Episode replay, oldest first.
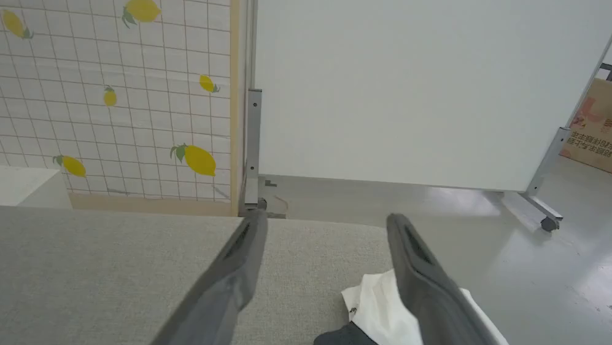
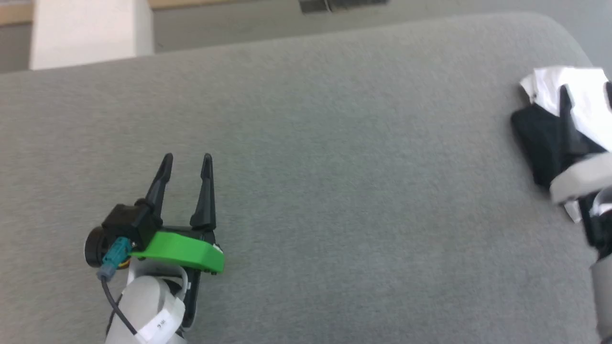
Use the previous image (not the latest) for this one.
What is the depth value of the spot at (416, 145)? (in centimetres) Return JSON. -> {"answer_cm": 108.4}
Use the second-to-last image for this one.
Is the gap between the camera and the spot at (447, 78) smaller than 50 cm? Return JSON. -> {"answer": false}
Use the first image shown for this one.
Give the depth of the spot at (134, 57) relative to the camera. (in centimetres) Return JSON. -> {"answer_cm": 71.6}
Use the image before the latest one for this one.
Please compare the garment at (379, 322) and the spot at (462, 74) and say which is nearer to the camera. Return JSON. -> {"answer": "garment at (379, 322)"}
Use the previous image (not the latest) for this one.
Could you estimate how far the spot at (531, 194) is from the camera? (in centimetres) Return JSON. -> {"answer_cm": 118.4}
